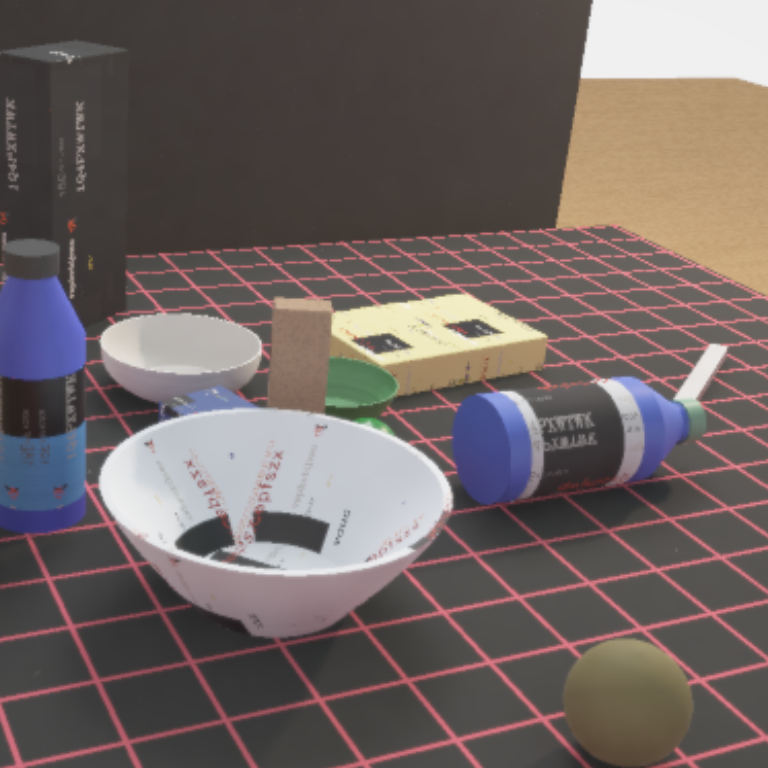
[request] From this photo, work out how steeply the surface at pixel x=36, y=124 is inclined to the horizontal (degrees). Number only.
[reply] 90
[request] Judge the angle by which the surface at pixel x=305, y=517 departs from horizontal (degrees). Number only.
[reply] 52
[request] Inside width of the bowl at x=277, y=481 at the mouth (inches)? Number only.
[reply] 6.9
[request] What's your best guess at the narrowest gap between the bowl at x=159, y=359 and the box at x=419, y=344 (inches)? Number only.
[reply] 2.6
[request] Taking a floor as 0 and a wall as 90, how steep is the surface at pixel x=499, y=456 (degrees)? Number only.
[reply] 90
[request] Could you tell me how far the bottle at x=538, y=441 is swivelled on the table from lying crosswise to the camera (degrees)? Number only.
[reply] 27
